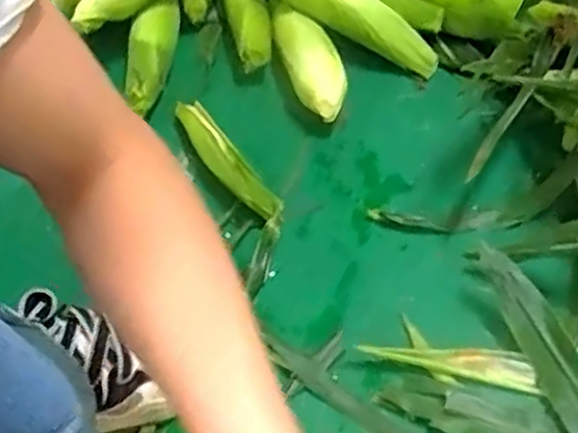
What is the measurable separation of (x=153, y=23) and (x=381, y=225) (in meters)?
0.353

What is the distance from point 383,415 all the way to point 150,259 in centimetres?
28.4

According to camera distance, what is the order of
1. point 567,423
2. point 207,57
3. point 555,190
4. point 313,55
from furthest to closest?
point 207,57
point 313,55
point 555,190
point 567,423

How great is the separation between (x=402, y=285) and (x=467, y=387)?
12.2 cm

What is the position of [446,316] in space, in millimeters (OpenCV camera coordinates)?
(139, 88, 625)

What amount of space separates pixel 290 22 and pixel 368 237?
28.2 cm

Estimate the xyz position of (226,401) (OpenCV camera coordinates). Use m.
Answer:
(-0.030, 0.090, 0.352)

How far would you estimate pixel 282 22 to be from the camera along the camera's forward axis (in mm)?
820

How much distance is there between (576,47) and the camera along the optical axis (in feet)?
2.223

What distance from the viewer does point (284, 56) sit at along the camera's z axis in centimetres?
80.3

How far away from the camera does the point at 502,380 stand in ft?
1.857

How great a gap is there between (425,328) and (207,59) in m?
0.447

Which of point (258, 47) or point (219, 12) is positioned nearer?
point (258, 47)

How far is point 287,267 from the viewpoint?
2.130 ft

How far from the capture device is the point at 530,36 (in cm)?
72.3

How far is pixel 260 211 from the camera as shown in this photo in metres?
0.684

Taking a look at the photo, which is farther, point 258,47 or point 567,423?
point 258,47

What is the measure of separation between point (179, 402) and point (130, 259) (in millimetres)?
75

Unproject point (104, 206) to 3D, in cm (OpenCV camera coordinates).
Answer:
(-8.7, -0.5, 34.6)

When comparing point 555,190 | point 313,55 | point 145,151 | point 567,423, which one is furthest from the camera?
point 313,55

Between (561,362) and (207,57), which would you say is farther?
(207,57)

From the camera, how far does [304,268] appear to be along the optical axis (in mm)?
648

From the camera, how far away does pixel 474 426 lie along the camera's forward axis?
538 millimetres
